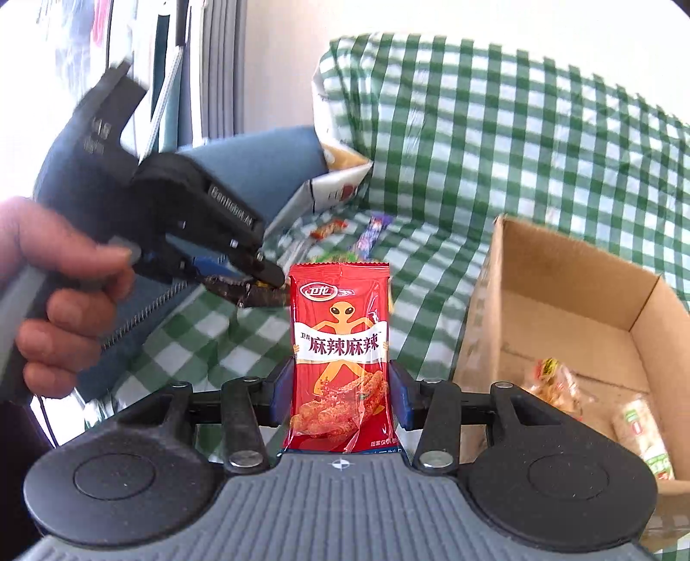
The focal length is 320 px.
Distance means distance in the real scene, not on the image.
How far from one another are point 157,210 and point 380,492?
16.3 cm

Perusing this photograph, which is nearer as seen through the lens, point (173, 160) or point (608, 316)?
point (173, 160)

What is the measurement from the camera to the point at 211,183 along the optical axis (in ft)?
0.492

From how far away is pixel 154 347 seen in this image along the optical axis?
0.284 m

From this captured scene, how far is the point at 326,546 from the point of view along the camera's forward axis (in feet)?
0.120

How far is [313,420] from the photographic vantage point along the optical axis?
121mm

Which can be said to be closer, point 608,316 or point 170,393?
point 170,393

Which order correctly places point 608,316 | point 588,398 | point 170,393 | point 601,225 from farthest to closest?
point 601,225 → point 608,316 → point 588,398 → point 170,393

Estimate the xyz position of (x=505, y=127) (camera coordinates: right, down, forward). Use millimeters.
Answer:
(325, -321, 521)

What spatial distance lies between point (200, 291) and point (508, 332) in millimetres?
371

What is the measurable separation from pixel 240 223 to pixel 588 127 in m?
0.679

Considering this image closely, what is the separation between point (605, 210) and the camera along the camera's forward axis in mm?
475

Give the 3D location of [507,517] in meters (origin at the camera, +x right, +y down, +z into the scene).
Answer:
(0.027, 0.037, 0.038)

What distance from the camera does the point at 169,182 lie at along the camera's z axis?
0.131 meters

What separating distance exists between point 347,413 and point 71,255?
14.6cm

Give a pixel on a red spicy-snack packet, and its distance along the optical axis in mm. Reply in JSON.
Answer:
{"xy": [341, 345], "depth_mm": 139}

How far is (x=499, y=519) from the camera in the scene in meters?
0.037

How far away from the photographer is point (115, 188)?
0.124 meters
